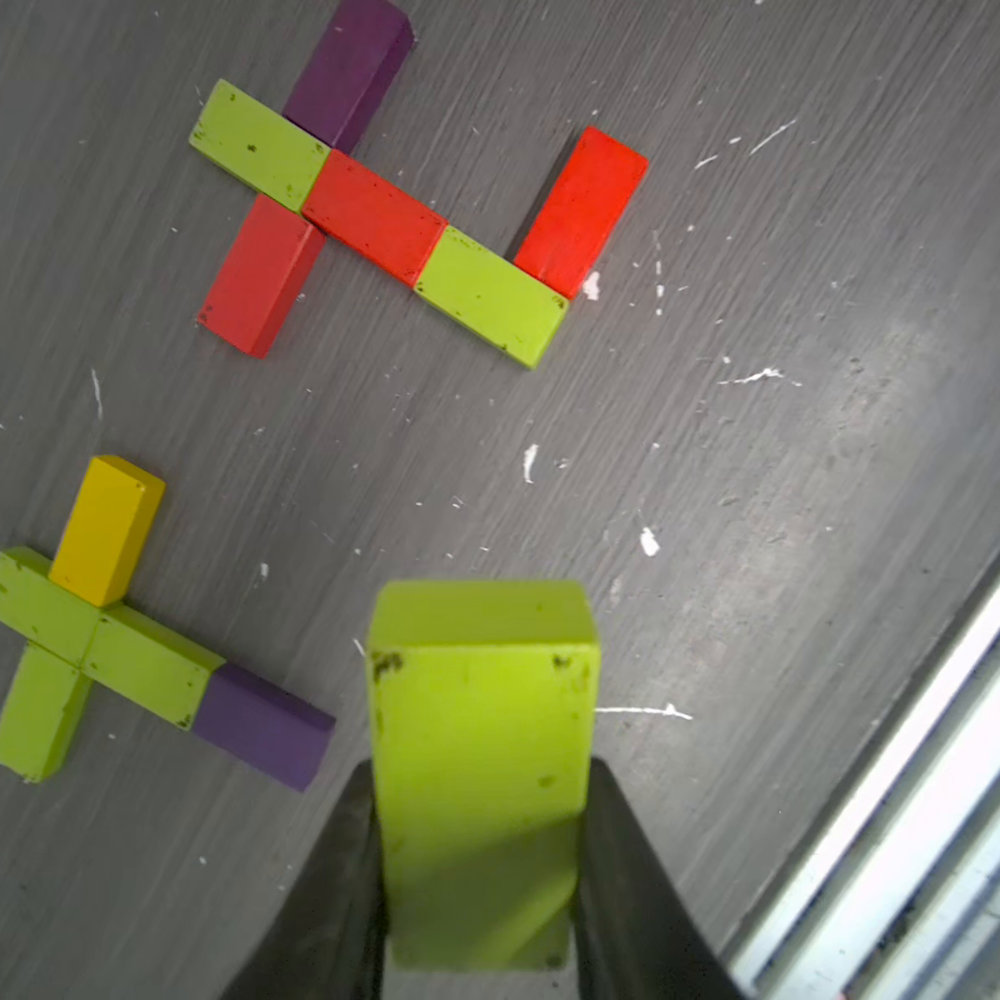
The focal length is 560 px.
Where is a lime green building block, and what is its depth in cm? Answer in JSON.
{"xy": [475, 286], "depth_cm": 22.8}
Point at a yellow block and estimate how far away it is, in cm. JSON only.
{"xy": [119, 494], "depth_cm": 25.8}
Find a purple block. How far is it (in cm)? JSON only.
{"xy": [364, 47], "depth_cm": 23.1}
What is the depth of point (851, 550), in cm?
22.8
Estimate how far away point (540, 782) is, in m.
0.078
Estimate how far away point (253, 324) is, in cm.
24.4
